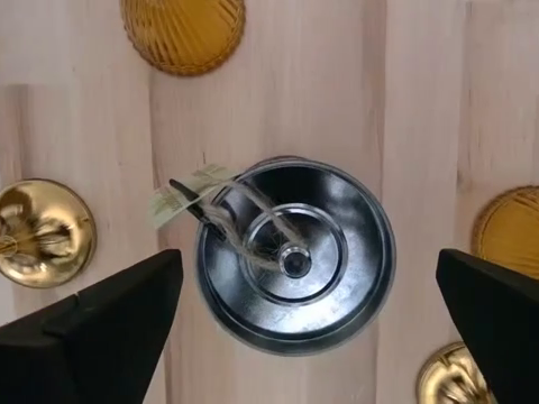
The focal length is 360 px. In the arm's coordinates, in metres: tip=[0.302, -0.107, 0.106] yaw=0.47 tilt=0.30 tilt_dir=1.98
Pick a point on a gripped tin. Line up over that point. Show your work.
Gripped tin: pixel (293, 310)
Going straight down, the gripper lands at: (307, 256)
Offset right in the picture ≈ -0.005 m
Offset up in the picture ≈ -0.021 m
Picture right, in the arm's axes = (cos(yaw), sin(yaw)) = (cos(0.47), sin(0.47)) = (0.892, 0.453)
Picture up, in the arm's axes = (-sin(yaw), cos(yaw)) = (-0.453, 0.892)
Move = offset right · picture right + offset up · picture up = -0.005 · (0.892, 0.453) + (-0.021) · (-0.453, 0.892) = (0.005, -0.021) m
Goal = tip + move = (0.302, -0.107) + (0.005, -0.021) = (0.307, -0.128) m
Length of the move = √(0.005² + (-0.021)²) = 0.022 m
Lined up before the move (within 0.02 m)? 0.022 ≥ 0.02, so no
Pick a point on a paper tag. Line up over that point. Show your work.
Paper tag: pixel (168, 202)
Going straight down, the gripper lands at: (307, 256)
Offset right in the picture ≈ -0.050 m
Offset up in the picture ≈ 0.019 m
Picture right, in the arm's axes = (cos(yaw), sin(yaw)) = (cos(0.47), sin(0.47)) = (0.892, 0.453)
Picture up, in the arm's axes = (-sin(yaw), cos(yaw)) = (-0.453, 0.892)
Move = offset right · picture right + offset up · picture up = -0.050 · (0.892, 0.453) + 0.019 · (-0.453, 0.892) = (-0.053, -0.006) m
Goal = tip + move = (0.302, -0.107) + (-0.053, -0.006) = (0.249, -0.113) m
Length of the move = √((-0.053)² + (-0.006)²) = 0.053 m
Lined up before the move (within 0.02 m)? 0.053 ≥ 0.02, so no
